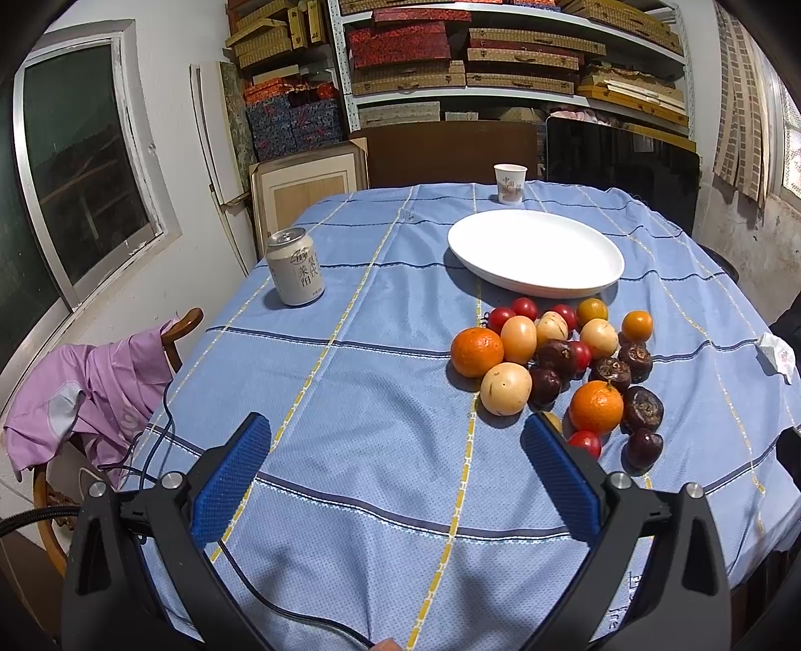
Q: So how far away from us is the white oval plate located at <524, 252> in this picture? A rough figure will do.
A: Estimated at 17 in.
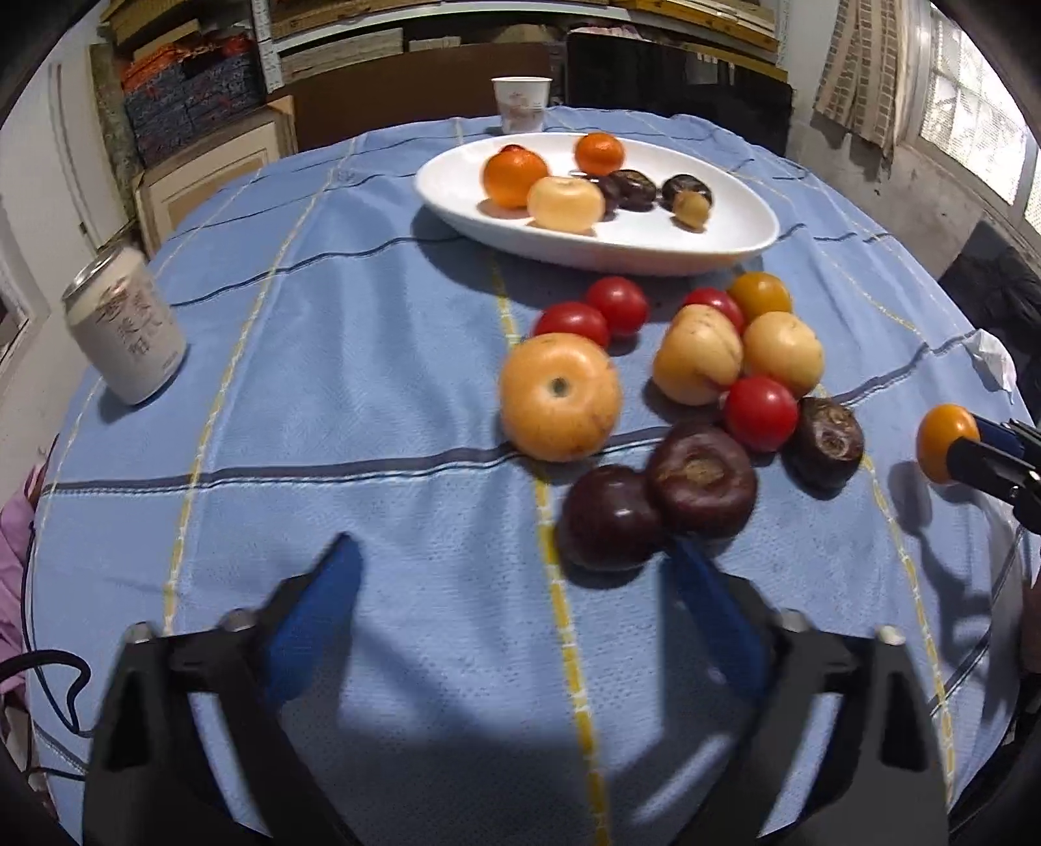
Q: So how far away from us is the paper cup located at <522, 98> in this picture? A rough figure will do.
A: Estimated at 14 in.
